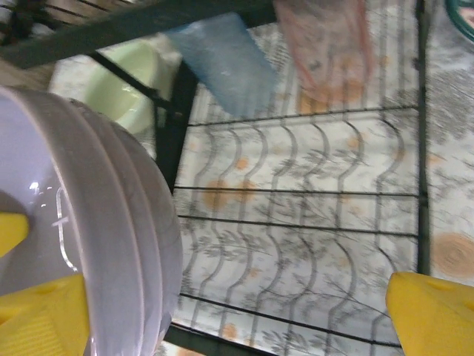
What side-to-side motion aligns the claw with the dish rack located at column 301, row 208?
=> 2.8 inches to the right
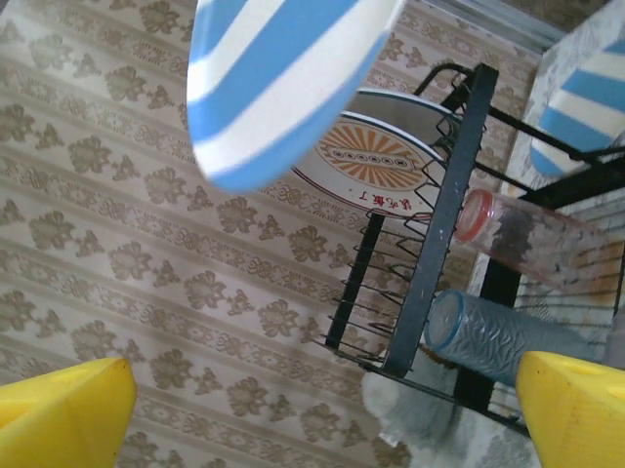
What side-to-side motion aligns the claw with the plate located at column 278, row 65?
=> 0.7 inches to the left
